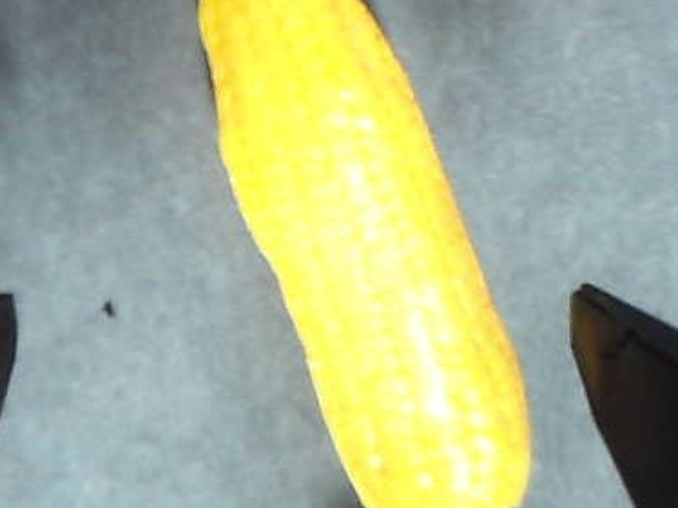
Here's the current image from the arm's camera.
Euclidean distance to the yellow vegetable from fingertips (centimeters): 3.7
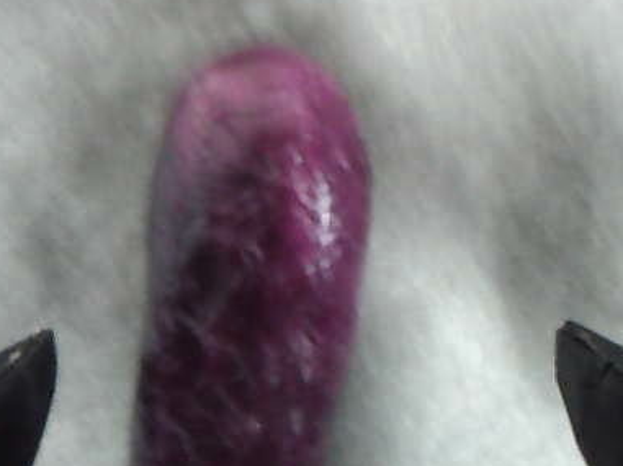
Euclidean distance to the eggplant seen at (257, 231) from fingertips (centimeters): 2.3
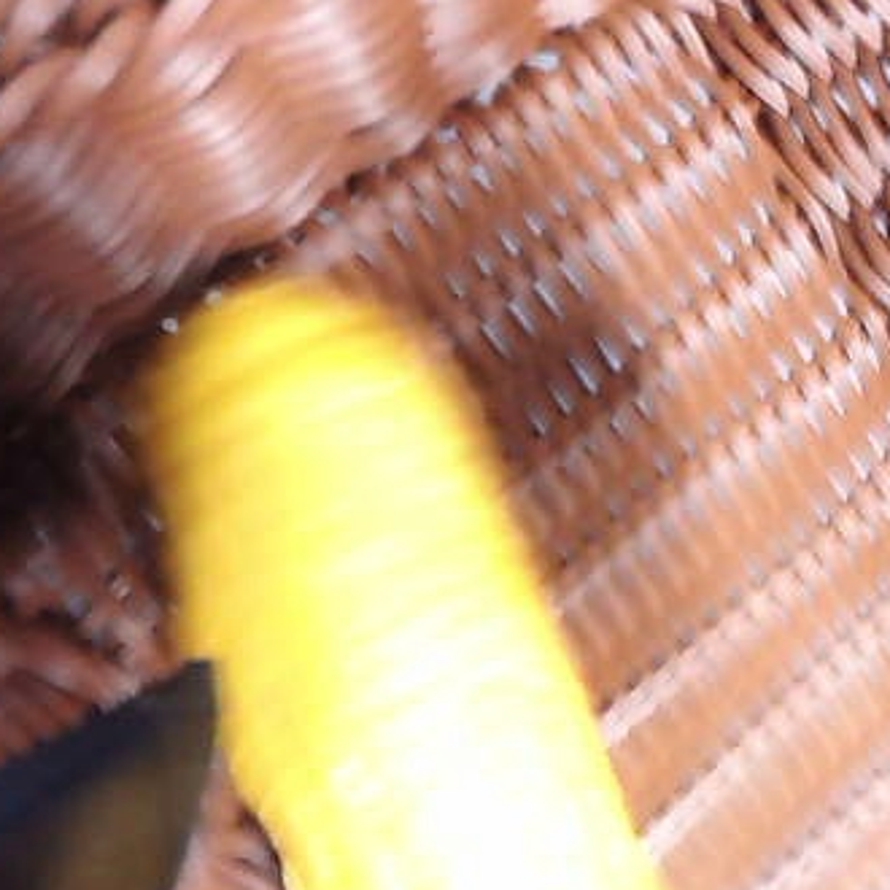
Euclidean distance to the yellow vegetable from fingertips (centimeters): 7.8
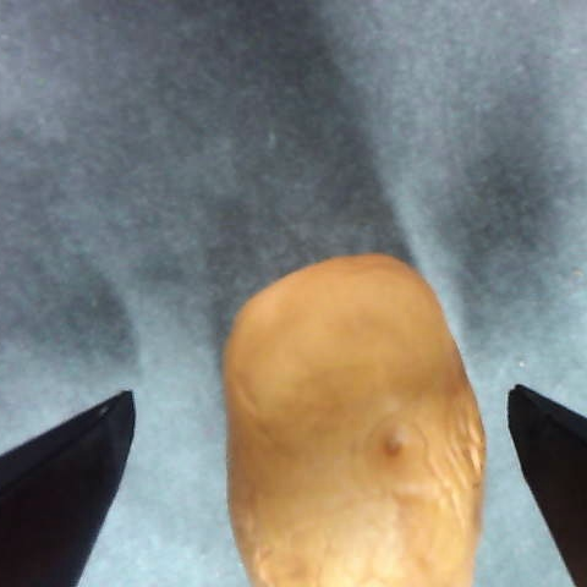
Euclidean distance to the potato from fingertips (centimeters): 3.3
